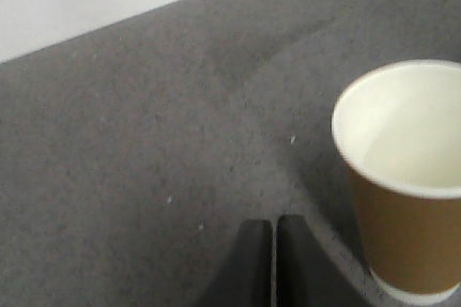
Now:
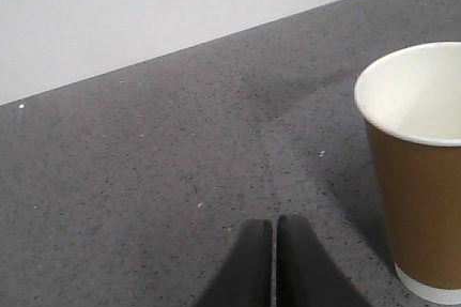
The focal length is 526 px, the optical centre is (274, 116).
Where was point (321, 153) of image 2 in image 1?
[291, 140]
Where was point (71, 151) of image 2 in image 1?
[26, 138]
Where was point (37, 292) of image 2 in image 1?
[6, 303]
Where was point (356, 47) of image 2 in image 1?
[323, 14]
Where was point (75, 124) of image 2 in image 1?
[28, 106]
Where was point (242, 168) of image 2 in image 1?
[211, 157]
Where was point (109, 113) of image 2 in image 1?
[65, 93]
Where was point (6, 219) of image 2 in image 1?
out of view
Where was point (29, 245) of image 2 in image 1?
out of view
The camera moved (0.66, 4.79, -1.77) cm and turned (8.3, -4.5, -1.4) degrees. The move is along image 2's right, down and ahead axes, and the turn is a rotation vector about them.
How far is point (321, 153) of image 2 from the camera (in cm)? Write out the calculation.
Same point in image 1: (291, 140)
Lens distortion: small
Without the rotation = (291, 140) rotated by (-8.3, 4.5, 1.4) degrees = (332, 219)
Shift in y = 219 - 153 = 66 px
Pixels from centre = 219 - 116 = 103 px
Depth = (focal length · move down - pixels from centre · move ahead) / shift = (526 · 4.79 - 103 · (-1.77)) / 66 = (2519.54 - (-182.31)) / 66 = 2701.85 / 66 = 40.9 cm
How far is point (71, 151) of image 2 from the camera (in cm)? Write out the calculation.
Same point in image 1: (26, 138)
Lens distortion: small
Without the rotation = (26, 138) rotated by (-8.3, 4.5, 1.4) degrees = (70, 208)
Shift in y = 208 - 151 = 57 px
Pixels from centre = 208 - 116 = 92 px
Depth = (focal length · move down - pixels from centre · move ahead) / shift = (526 · 4.79 - 92 · (-1.77)) / 57 = (2519.54 - (-162.84)) / 57 = 2682.38 / 57 = 47.1 cm
